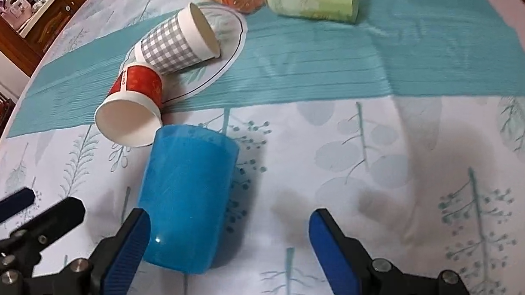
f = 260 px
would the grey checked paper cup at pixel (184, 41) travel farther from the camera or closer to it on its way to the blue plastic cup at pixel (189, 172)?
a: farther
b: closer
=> b
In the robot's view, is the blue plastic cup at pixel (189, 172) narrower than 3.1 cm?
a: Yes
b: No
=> b
